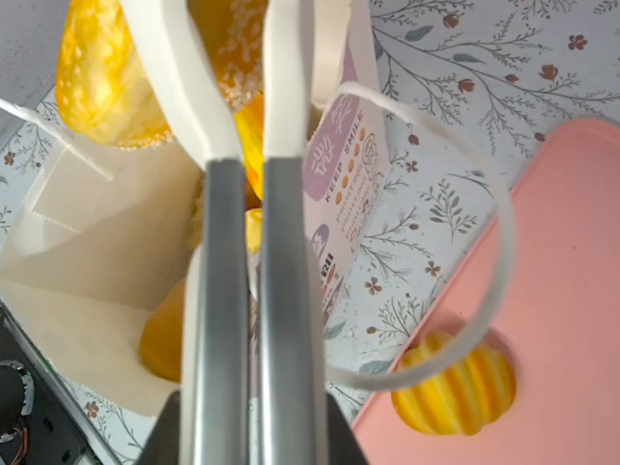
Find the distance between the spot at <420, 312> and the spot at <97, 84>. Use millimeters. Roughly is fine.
371 millimeters
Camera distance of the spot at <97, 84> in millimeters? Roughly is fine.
112 millimeters
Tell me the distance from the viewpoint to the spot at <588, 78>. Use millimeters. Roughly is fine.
453 millimeters
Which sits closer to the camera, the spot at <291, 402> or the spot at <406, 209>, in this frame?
the spot at <291, 402>
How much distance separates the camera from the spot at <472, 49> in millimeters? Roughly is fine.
477 millimeters
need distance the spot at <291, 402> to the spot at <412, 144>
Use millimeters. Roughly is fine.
427 millimeters
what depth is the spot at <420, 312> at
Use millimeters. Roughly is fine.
436 millimeters
